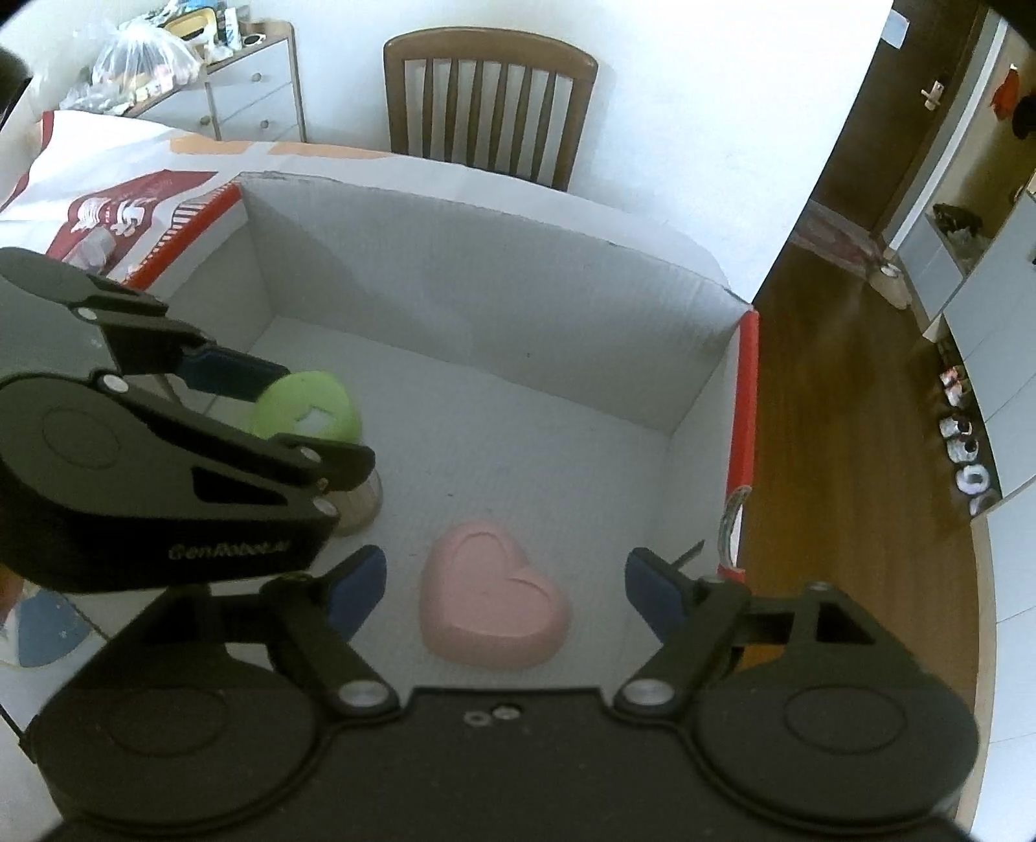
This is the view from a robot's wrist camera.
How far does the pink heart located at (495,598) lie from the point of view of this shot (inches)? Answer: 7.8 in
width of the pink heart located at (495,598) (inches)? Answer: 2.7 in
